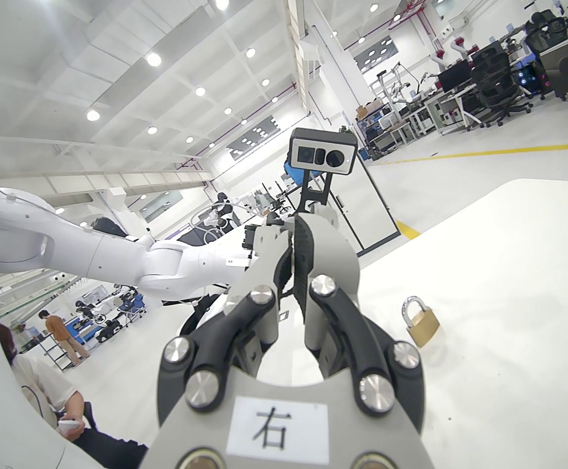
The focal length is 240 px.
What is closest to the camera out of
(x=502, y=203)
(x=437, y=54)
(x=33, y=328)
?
(x=502, y=203)

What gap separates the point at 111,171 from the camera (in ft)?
17.23

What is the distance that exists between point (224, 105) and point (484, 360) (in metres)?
6.65

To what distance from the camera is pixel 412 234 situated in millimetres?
2116

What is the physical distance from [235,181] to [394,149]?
4.14m

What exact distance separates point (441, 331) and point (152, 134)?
20.372 ft

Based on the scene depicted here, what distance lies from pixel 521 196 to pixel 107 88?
462.1cm

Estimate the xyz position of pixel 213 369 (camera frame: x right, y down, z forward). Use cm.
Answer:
(-1.9, 3.7, 6.4)

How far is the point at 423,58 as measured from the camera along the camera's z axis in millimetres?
5683

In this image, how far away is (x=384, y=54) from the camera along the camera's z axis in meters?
5.91

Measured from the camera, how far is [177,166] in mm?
6438

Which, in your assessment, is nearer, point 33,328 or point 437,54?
point 33,328

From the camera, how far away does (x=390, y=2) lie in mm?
5147

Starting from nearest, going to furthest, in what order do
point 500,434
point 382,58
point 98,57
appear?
point 500,434
point 98,57
point 382,58

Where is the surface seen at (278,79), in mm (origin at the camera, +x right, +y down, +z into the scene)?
(-103, -4088, 6043)

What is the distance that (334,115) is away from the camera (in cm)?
630.9

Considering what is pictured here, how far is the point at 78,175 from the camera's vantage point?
457.7 cm

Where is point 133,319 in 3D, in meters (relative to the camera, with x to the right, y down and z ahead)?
(-3.478, 1.978, 5.361)

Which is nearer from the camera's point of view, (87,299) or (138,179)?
(87,299)

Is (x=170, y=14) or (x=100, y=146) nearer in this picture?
(x=170, y=14)

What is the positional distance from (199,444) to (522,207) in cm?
57.2

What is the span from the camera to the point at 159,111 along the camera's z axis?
4568 mm

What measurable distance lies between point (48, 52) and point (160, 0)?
1425 mm
